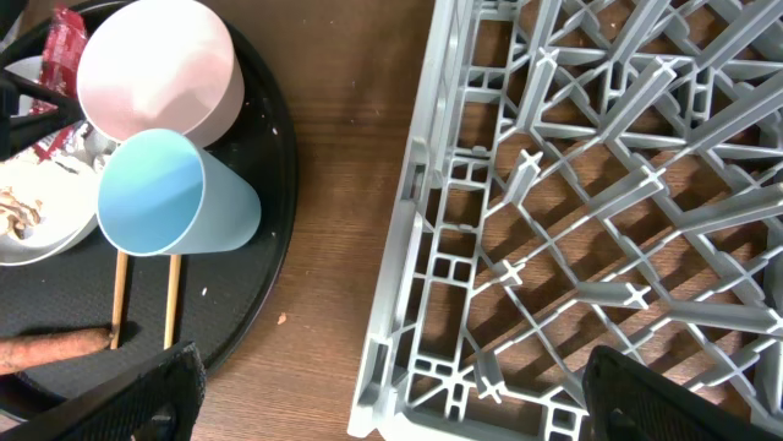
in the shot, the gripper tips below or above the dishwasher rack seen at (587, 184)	below
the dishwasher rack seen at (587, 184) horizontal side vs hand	right
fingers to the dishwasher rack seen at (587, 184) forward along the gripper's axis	0.182 metres
